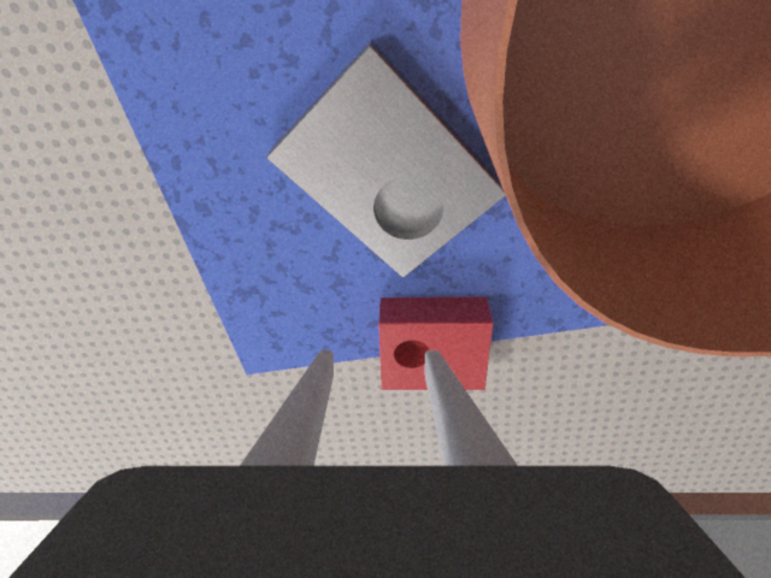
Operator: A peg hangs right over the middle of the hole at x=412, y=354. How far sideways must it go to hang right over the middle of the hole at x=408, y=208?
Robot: roughly 8.9 cm
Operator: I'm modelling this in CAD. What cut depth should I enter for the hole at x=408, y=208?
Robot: roughly 0.8 cm
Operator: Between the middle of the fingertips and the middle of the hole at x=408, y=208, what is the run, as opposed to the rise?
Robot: roughly 1.8 cm
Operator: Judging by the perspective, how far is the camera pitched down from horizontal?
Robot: roughly 56°
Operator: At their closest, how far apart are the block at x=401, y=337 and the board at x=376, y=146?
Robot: roughly 2.3 cm
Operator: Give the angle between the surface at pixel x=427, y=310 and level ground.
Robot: roughly 90°
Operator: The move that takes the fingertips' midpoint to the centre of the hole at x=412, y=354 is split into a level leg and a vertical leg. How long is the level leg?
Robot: roughly 10.4 cm
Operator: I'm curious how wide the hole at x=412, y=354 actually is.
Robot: roughly 2.2 cm
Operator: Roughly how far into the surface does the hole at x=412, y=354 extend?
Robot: roughly 1.6 cm
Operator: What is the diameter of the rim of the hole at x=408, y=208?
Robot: roughly 3.6 cm
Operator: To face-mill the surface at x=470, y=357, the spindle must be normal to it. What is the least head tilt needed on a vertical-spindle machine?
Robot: roughly 0°
